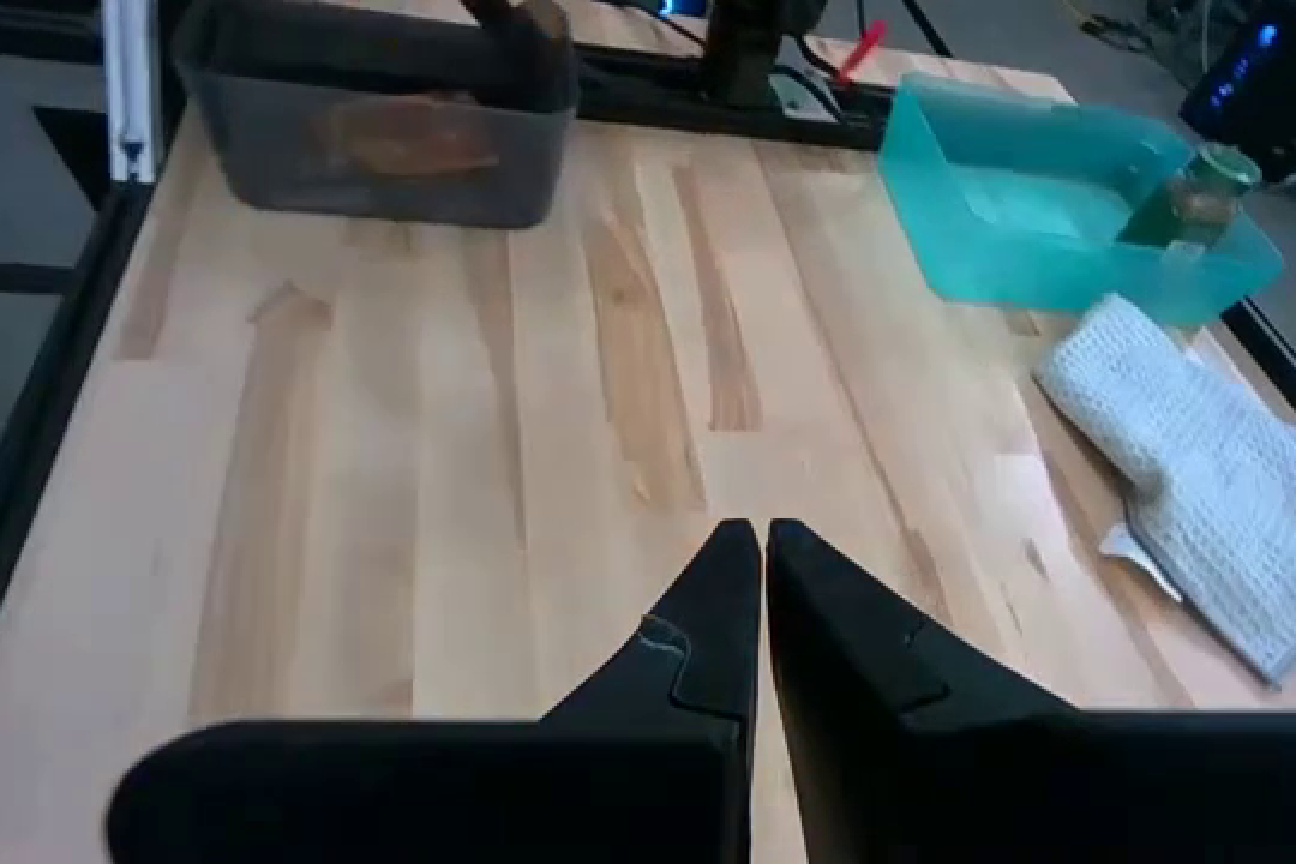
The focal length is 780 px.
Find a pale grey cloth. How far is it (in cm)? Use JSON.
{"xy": [1251, 495], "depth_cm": 44.0}
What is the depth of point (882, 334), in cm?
49.5
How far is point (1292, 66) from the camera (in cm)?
292.2
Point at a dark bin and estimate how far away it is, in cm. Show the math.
Position in the image: (382, 118)
Endpoints: (200, 107), (570, 120)
Span in pixels = sqrt((570 - 200)^2 + (120 - 107)^2) = 370 px
Actual span ≈ 18.4 cm
Distance from the camera = focal length * actual span / span in pixels = 780 * 18.4 / 370 = 38.8 cm
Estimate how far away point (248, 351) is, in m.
0.373
